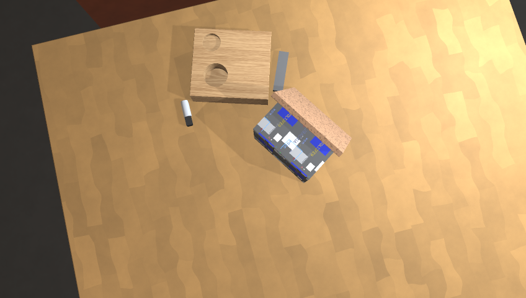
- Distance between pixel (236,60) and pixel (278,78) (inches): 4
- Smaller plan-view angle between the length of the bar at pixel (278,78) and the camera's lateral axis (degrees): 81
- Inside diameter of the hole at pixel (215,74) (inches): 2
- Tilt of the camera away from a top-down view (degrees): 8
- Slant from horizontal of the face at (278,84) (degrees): 0
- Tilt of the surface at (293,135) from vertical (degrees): 90
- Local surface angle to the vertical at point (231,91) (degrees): 90
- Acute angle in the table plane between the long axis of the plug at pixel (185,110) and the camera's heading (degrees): 15
